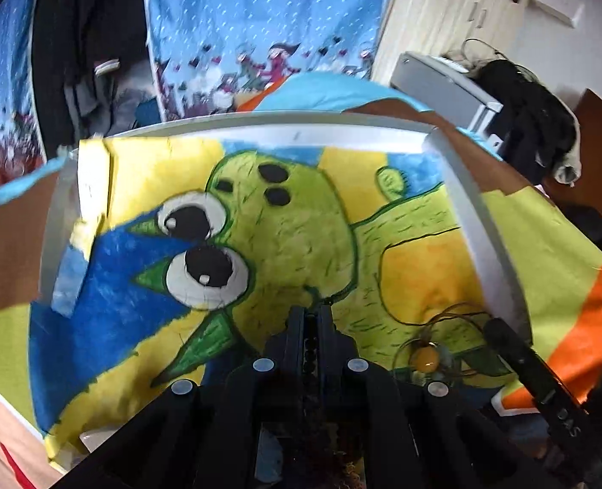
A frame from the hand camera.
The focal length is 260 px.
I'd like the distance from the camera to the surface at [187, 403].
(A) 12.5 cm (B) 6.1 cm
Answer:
(B)
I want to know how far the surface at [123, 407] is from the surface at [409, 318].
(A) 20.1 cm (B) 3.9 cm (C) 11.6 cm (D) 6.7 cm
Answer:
(A)
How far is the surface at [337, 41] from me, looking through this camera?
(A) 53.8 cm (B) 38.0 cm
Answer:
(A)
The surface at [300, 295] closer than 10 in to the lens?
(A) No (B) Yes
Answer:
(B)
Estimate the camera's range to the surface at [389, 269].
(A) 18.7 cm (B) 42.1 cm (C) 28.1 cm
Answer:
(A)
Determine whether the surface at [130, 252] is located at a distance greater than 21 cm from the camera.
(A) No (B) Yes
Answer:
(A)
